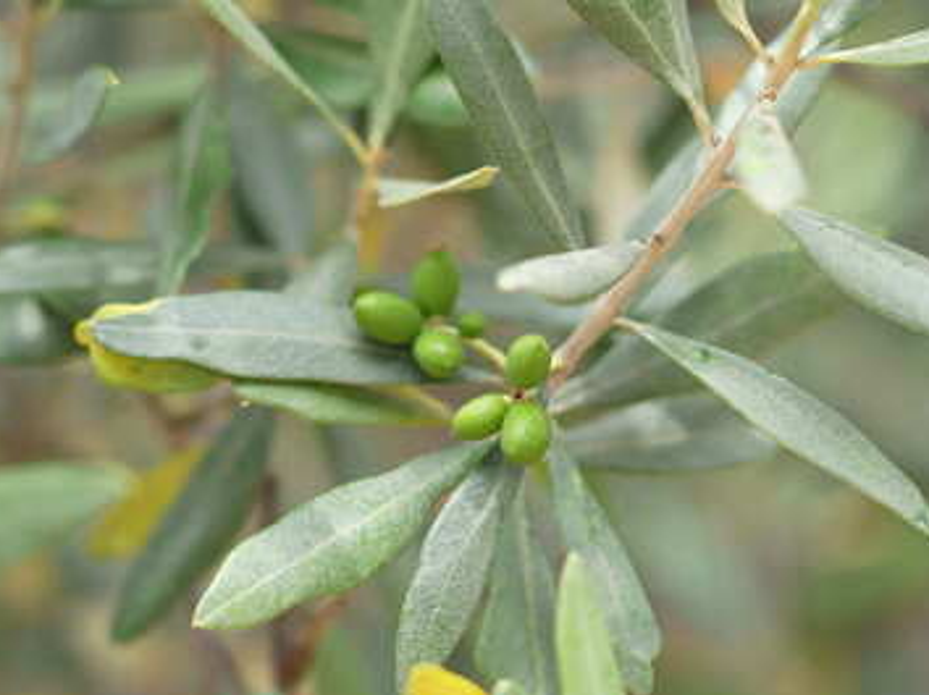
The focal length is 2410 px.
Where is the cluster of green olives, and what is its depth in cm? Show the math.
Pixel: (450, 355)
Edges: (389, 292), (547, 449)
Size in the image = sqrt((547 - 389)**2 + (449 - 292)**2) = 223 px
Real size ~ 3.2 cm
Distance = focal length * real size / size in the image = 2410 * 3.2 / 223 = 34.6 cm
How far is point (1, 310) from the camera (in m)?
0.392
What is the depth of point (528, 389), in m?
0.341
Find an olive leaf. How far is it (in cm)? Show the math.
Pixel: (258, 339)
Edges: (98, 321), (421, 373)
Size in the image = sqrt((421 - 98)**2 + (373 - 321)**2) = 327 px
Real size ~ 4.6 cm
Distance = focal length * real size / size in the image = 2410 * 4.6 / 327 = 33.9 cm
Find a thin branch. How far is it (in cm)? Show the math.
Pixel: (681, 211)
Edges: (549, 389), (817, 6)
Size in the image = sqrt((817 - 549)**2 + (389 - 6)**2) = 467 px
Real size ~ 6.3 cm
Distance = focal length * real size / size in the image = 2410 * 6.3 / 467 = 32.5 cm
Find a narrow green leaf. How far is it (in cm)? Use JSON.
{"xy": [82, 268], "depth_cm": 37.8}
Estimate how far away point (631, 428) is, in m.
0.391
